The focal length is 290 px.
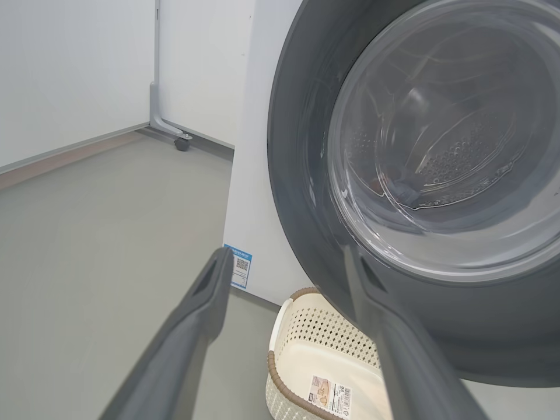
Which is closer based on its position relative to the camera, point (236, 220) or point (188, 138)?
point (236, 220)

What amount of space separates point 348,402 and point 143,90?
1.17m

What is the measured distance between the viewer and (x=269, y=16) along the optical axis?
0.36m

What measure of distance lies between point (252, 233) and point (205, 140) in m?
0.74

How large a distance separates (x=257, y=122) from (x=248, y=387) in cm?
42.6

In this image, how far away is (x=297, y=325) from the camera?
54.2 centimetres

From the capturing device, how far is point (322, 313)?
53.1 cm

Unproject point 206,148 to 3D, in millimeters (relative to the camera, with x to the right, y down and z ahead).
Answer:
(-289, -243, 1153)

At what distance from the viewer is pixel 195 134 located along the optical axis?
115.6 cm

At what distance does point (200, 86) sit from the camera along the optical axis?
106.4cm

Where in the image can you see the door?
(493, 326)

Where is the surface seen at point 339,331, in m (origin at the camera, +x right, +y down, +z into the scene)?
(0.115, 0.233, 0.536)

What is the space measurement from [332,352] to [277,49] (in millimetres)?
529

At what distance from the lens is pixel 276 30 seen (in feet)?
1.21

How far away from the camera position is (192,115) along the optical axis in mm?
1130

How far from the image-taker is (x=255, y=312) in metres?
0.57
